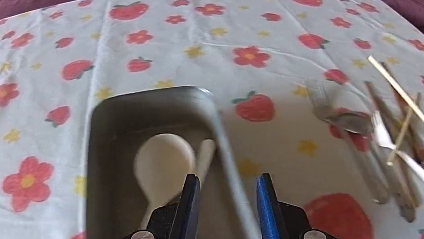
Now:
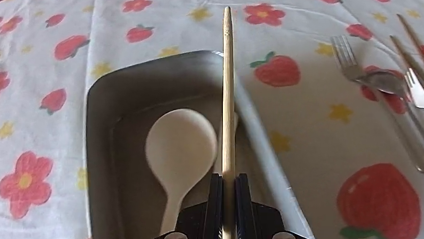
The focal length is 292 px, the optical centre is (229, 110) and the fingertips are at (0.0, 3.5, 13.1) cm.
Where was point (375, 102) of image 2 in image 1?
[341, 139]
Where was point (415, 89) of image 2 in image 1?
[379, 130]
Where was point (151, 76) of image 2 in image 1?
[145, 104]
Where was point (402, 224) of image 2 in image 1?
out of view
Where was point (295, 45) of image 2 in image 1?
[274, 85]
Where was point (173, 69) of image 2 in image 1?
[165, 99]
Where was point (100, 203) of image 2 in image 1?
[94, 208]
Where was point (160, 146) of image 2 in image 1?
[148, 164]
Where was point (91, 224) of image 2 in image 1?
[85, 224]
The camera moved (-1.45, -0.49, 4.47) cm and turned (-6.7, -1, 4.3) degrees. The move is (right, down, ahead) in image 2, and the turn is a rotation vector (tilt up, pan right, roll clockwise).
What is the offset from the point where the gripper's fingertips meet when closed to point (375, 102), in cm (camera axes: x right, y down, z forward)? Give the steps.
Match in image 1: (341, 139)
Lens distortion: too large to triangulate
Estimated depth ≈ 27.4 cm
Right of the camera ≈ 15.1 cm
Down from the camera ≈ -0.8 cm
Offset = (right, down, depth) − fingertips = (15.1, -0.8, 27.4) − (0.0, 3.5, 13.1) = (15.1, -4.3, 14.3) cm
If I closed now, would that point be between the fingertips? no
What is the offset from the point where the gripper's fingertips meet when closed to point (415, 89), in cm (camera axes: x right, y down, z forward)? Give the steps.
Match in image 1: (379, 130)
Lens distortion: too large to triangulate
Estimated depth ≈ 26.4 cm
Right of the camera ≈ 19.8 cm
Down from the camera ≈ -2.2 cm
Offset = (right, down, depth) − fingertips = (19.8, -2.2, 26.4) − (0.0, 3.5, 13.1) = (19.8, -5.7, 13.3) cm
If I closed now, would that point be between the fingertips? no
